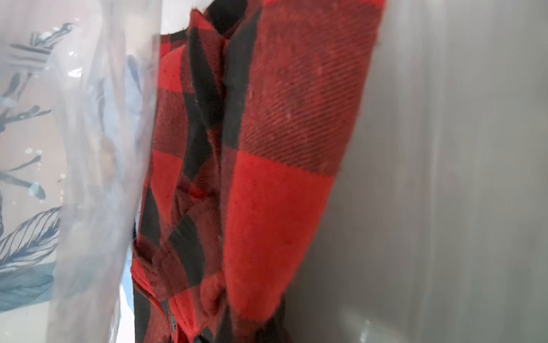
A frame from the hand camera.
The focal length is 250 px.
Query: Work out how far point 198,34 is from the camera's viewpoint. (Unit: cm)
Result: 10.4 centimetres from the camera.
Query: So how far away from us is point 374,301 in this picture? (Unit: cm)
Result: Estimated at 9.8 centimetres.
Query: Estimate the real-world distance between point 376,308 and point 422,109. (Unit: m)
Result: My estimate is 0.066 metres.
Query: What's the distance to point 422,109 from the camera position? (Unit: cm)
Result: About 8.5 centimetres from the camera.
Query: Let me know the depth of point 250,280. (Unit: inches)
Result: Somewhere near 2.8 inches.
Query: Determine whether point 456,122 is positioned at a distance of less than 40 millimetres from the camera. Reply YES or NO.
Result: NO
